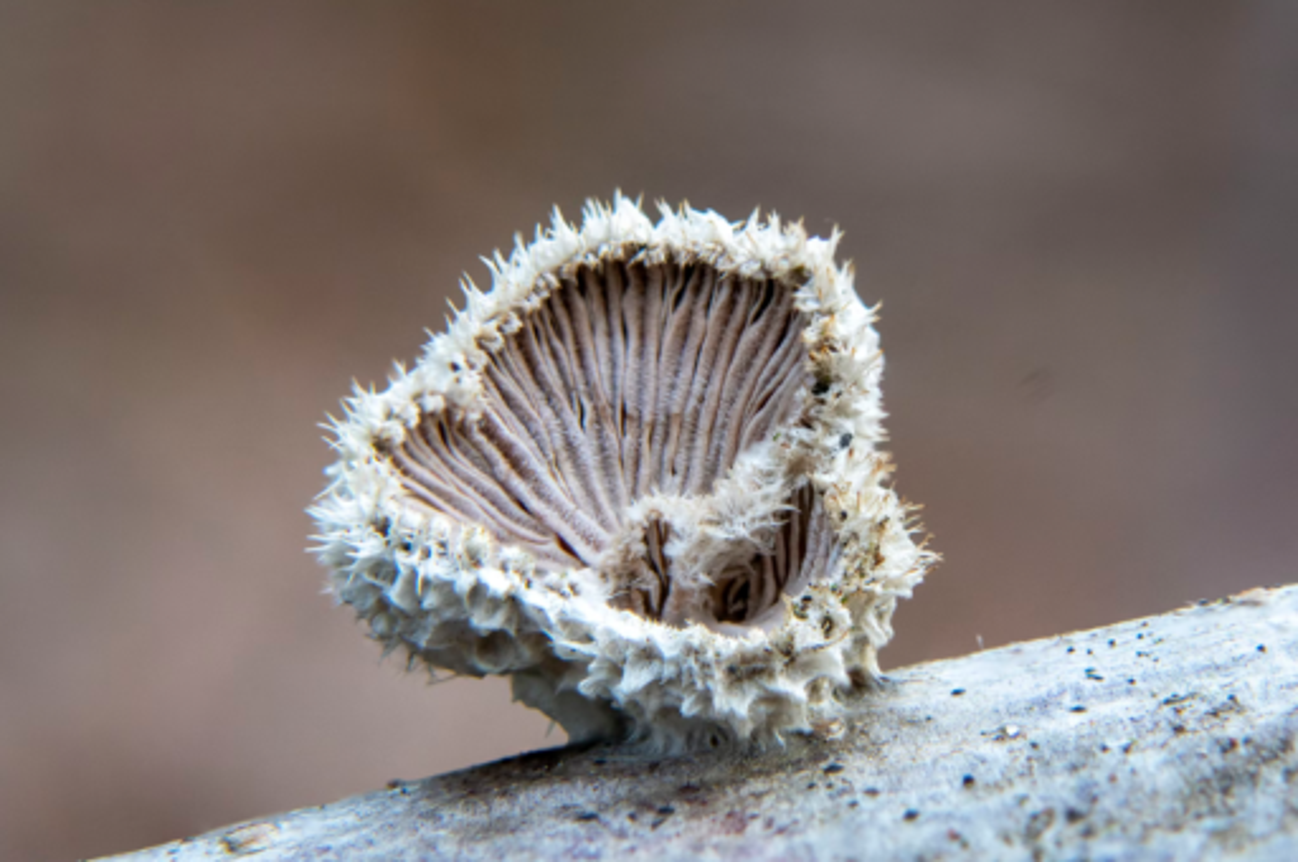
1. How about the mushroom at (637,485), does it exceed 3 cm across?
no
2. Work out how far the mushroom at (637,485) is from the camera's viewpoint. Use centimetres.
Somewhere near 3.5 cm.
